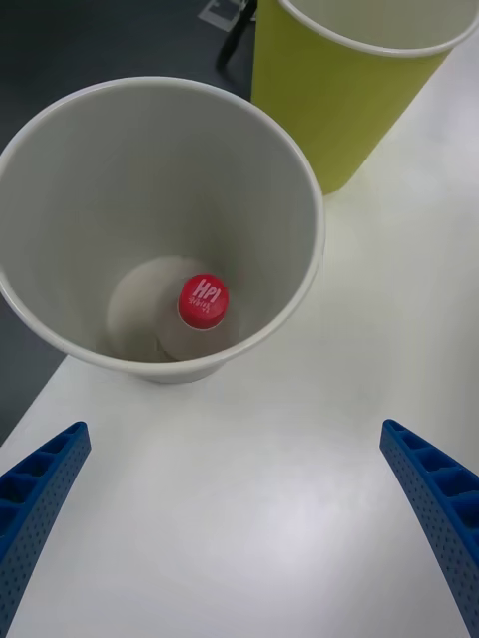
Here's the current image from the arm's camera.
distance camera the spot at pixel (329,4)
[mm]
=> 446 mm
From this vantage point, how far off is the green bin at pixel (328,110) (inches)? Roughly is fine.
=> 15 in
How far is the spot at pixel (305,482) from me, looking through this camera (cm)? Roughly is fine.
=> 42 cm
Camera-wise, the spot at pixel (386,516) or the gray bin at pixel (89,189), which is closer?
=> the gray bin at pixel (89,189)
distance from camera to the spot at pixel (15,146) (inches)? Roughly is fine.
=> 10 in
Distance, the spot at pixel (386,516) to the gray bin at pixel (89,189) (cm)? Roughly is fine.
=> 44 cm
